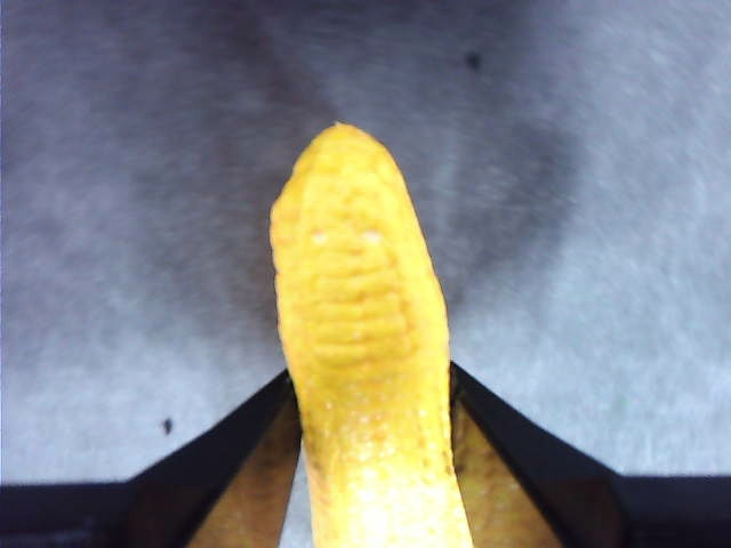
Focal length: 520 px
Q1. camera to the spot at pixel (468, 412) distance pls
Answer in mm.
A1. 104 mm

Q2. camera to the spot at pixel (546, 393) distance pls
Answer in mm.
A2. 164 mm

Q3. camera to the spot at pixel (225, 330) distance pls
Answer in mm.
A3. 138 mm

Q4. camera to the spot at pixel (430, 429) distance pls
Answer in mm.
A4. 109 mm

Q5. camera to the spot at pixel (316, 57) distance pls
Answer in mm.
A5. 125 mm

